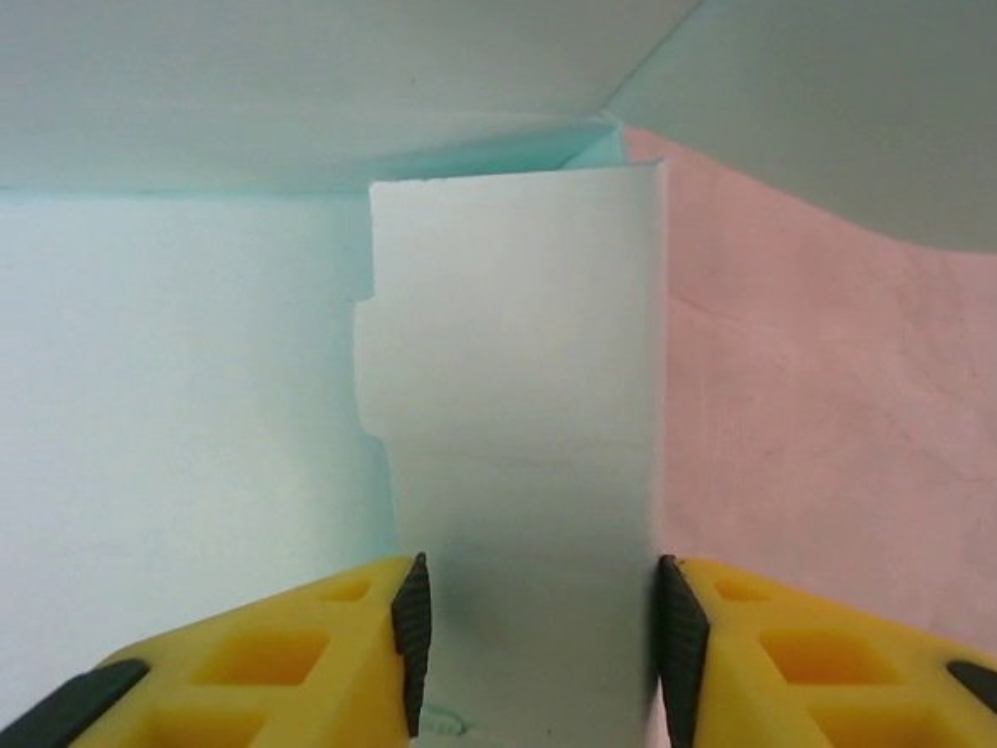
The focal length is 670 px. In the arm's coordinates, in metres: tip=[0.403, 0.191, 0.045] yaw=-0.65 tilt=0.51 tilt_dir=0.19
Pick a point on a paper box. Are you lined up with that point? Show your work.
Paper box: at (517, 426)
Spot straight below the gripper: (536, 584)
Error right in the image ≈ -0.002 m
Error up in the image ≈ 0.022 m
Image right, in the arm's axes = (cos(yaw), sin(yaw)) = (cos(-0.65), sin(-0.65)) = (0.796, -0.605)
Image up, in the arm's axes = (-sin(yaw), cos(yaw)) = (0.605, 0.796)
Move = error right × image right + error up × image up = -0.002 × (0.796, -0.605) + 0.022 × (0.605, 0.796) = (0.012, 0.019) m
Target = tip + move = (0.403, 0.191) + (0.012, 0.019) = (0.415, 0.210) m
Length of the move = √(0.012² + 0.019²) = 0.022 m
Lined up (within 0.02 m)? 0.022 ≥ 0.02, so no
